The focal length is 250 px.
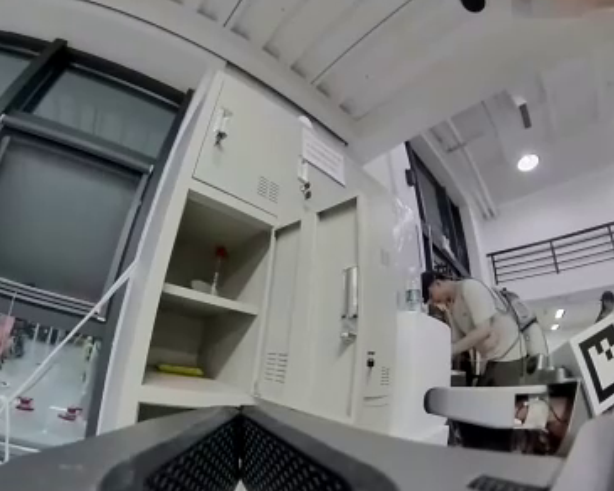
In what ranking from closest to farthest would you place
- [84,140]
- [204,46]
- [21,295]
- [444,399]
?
[444,399] → [21,295] → [84,140] → [204,46]

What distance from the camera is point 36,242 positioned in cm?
74.2

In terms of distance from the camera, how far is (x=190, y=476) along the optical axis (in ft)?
0.190

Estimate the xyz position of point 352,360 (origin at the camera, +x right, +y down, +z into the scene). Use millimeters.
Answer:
(80, 186, 399)

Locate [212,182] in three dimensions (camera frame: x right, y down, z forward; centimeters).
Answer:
(-21.8, -15.5, 57.1)

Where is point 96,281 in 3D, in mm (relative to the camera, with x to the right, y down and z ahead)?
(-952, 150, 895)

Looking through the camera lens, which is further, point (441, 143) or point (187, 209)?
point (441, 143)

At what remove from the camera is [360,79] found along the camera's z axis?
1.794 metres

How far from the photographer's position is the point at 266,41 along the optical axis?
1.502 m

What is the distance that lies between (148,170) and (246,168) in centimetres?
81.4

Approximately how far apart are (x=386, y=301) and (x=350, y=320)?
58.7cm

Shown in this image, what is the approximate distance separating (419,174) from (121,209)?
4.823 m

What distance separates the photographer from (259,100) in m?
0.797

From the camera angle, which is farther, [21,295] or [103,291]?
[103,291]

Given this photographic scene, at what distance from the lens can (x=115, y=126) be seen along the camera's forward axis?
122.0 cm

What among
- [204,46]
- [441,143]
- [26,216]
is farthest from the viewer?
[441,143]

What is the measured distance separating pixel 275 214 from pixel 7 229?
49.77 inches

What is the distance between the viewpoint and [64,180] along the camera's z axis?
0.890 meters

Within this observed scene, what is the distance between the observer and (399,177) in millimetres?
2842

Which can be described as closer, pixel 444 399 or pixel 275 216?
pixel 444 399

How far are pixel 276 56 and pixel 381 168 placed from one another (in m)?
1.415

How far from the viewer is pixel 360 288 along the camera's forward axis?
0.440 meters

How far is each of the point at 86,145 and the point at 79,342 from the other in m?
0.959
